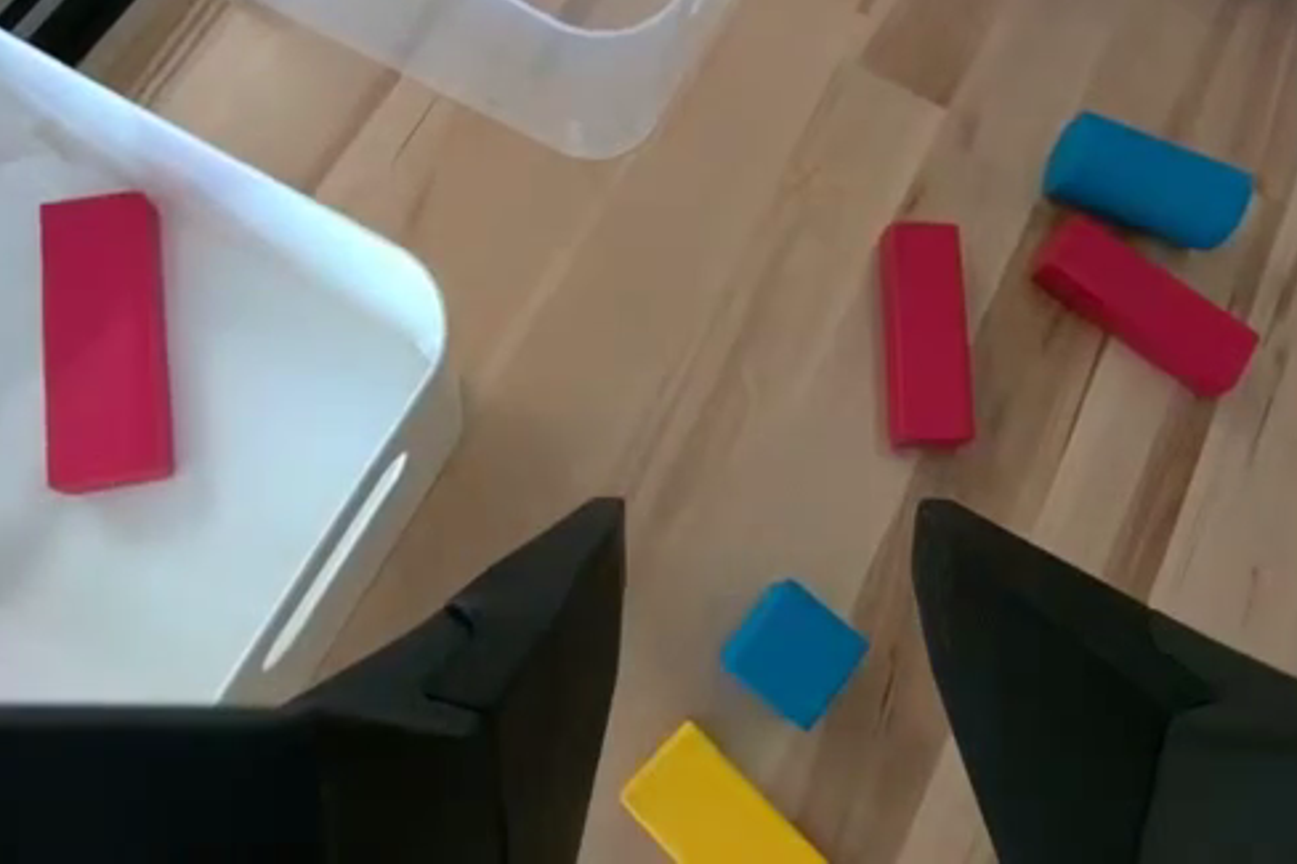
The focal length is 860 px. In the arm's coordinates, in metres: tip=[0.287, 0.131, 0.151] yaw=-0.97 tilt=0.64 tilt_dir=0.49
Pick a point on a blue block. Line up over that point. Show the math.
Blue block: at (796, 649)
Where the gripper would land: (698, 607)
Offset right in the picture ≈ 0.025 m
Offset up in the picture ≈ -0.013 m
Picture right, in the arm's axes = (cos(yaw), sin(yaw)) = (cos(-0.97), sin(-0.97)) = (0.565, -0.825)
Picture up, in the arm's axes = (-sin(yaw), cos(yaw)) = (0.825, 0.565)
Move = offset right × picture right + offset up × picture up = 0.025 × (0.565, -0.825) + (-0.013) × (0.825, 0.565) = (0.003, -0.028) m
Goal = tip + move = (0.287, 0.131) + (0.003, -0.028) = (0.290, 0.103) m
Distance to move = √(0.003² + (-0.028)²) = 0.028 m
Already lined up (within 0.02 m)? 0.028 ≥ 0.02, so no
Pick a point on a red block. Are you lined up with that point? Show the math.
Red block: at (104, 323)
Where the gripper would land: (698, 607)
Offset right in the picture ≈ -0.182 m
Offset up in the picture ≈ 0.082 m
Picture right, in the arm's axes = (cos(yaw), sin(yaw)) = (cos(-0.97), sin(-0.97)) = (0.565, -0.825)
Picture up, in the arm's axes = (-sin(yaw), cos(yaw)) = (0.825, 0.565)
Move = offset right × picture right + offset up × picture up = -0.182 × (0.565, -0.825) + 0.082 × (0.825, 0.565) = (-0.035, 0.196) m
Goal = tip + move = (0.287, 0.131) + (-0.035, 0.196) = (0.252, 0.327) m
Distance to move = √((-0.035)² + 0.196²) = 0.199 m
Lined up (within 0.02 m)? 0.199 ≥ 0.02, so no
